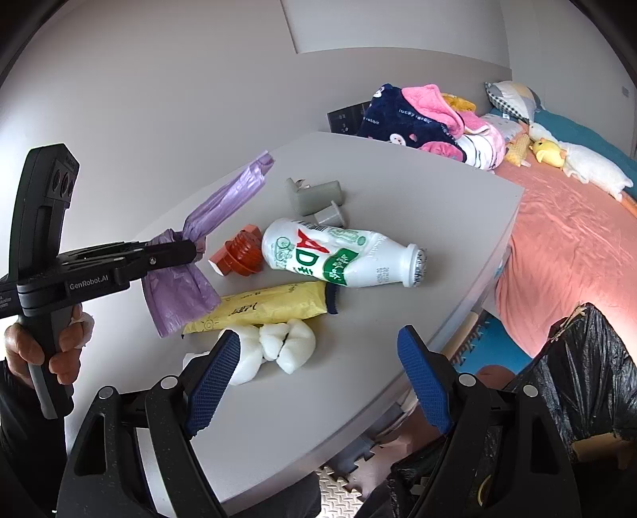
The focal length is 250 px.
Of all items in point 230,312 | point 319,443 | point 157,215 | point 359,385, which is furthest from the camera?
point 157,215

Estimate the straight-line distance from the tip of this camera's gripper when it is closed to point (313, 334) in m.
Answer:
0.04

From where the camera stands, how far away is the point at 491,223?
0.22 meters

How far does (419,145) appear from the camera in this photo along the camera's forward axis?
1.574 ft

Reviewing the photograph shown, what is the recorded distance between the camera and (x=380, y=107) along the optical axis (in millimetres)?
517

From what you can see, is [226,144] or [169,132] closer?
[169,132]

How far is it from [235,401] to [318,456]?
0.254ft

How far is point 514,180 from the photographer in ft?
2.29

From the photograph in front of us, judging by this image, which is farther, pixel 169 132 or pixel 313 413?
pixel 169 132

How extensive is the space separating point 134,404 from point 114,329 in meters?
0.28

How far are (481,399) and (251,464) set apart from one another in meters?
0.15

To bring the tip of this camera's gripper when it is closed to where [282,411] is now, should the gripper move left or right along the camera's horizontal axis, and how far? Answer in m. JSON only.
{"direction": "left", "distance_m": 0.027}

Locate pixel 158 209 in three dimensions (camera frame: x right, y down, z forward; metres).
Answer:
(-0.333, -0.122, 0.418)

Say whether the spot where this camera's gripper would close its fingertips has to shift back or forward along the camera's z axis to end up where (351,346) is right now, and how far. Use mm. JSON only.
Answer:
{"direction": "forward", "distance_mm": 43}

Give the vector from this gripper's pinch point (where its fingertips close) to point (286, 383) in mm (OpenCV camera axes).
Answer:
(-25, 47, 34)

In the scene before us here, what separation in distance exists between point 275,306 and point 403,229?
0.15 m

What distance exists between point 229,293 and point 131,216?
0.35m

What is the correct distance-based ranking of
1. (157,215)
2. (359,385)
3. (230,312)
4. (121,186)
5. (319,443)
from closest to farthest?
(319,443)
(359,385)
(230,312)
(121,186)
(157,215)

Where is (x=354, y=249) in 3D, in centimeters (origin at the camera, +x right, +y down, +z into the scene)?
(2.9, -1.6, 19.9)

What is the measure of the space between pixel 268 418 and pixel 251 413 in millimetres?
14

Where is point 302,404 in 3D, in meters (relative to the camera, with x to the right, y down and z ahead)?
(-0.011, 0.094, 0.150)

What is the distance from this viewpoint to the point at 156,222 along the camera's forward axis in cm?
41.9

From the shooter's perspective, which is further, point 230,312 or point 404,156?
point 404,156

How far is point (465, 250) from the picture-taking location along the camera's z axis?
20.6 centimetres

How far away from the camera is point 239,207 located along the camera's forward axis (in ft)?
0.48

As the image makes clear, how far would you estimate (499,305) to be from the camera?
0.68 m

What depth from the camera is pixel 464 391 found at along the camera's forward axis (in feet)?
0.21
